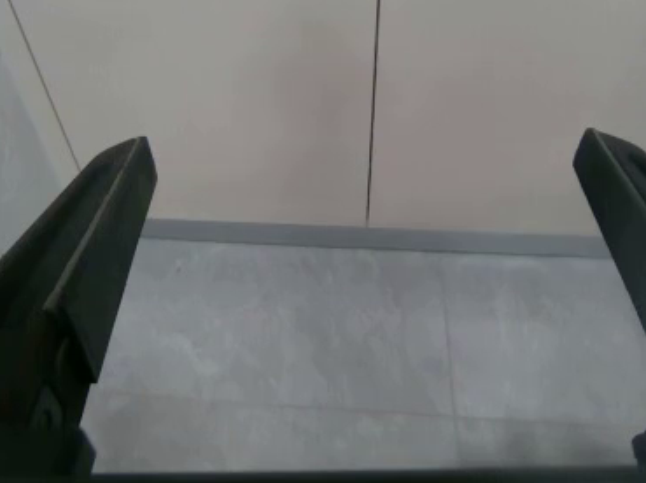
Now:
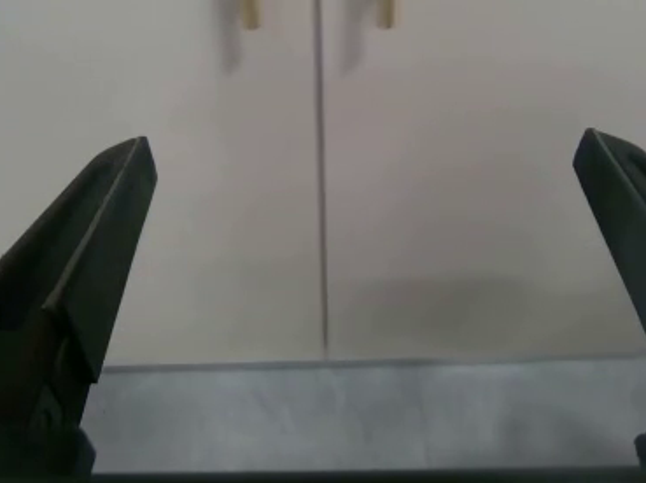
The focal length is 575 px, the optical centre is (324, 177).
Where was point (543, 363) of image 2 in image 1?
[549, 257]
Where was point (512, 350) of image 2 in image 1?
[519, 224]
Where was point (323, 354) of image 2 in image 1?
[365, 221]
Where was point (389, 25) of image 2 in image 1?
out of view
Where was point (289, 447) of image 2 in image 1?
[332, 303]
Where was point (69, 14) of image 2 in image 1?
out of view
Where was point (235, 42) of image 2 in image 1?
out of view
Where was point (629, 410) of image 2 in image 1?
[619, 295]
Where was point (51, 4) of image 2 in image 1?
out of view
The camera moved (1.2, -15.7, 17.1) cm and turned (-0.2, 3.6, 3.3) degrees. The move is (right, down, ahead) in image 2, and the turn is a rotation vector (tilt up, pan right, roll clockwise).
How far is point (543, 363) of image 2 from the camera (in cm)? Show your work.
In image 1: (549, 257)
Lens distortion: small
Without the rotation = (549, 257) rotated by (0.2, -3.6, -3.3) degrees = (512, 241)
Parallax in y = 241 - 363 = -122 px
Pixels from centre = 241 - 177 = 64 px
Depth = (focal length * move down - pixels from centre * move ahead) / parallax = (575 * (-15.7) - 64 * 17.1) / (-122) = (-9027.5 - 1094.4) / (-122) = -10121.9 / (-122) = 83.0 cm
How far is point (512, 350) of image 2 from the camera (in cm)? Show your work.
In image 1: (519, 224)
Lens distortion: small
Without the rotation = (519, 224) rotated by (0.2, -3.6, -3.3) degrees = (482, 211)
Parallax in y = 211 - 350 = -139 px
Pixels from centre = 211 - 177 = 34 px
Depth = (focal length * move down - pixels from centre * move ahead) / parallax = (575 * (-15.7) - 34 * 17.1) / (-139) = (-9027.5 - 581.4) / (-139) = -9608.9 / (-139) = 69.1 cm
